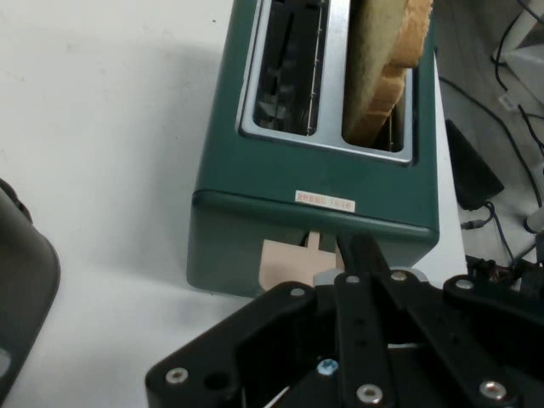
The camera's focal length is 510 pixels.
Locate the bread slice with one point. Answer "skip" if you can't see it. (383, 67)
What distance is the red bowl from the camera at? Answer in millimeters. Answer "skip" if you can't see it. skip
Work out whether pixel (329, 47) or pixel (118, 70) is the more distant one. Pixel (118, 70)
How much distance separates the camera from pixel (214, 364)? Answer in millimeters. 115 mm
